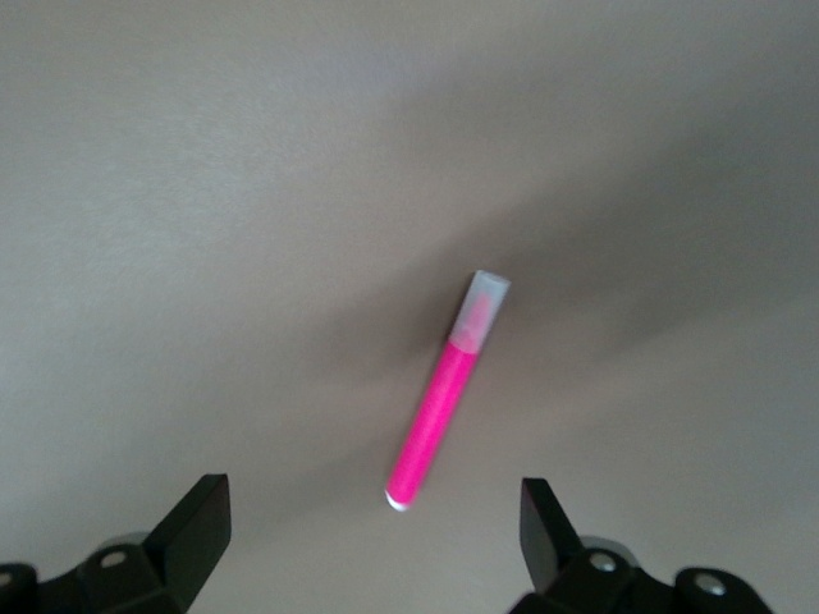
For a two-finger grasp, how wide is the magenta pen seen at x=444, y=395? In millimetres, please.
16 millimetres

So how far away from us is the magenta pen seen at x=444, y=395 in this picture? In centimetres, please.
23.5 centimetres

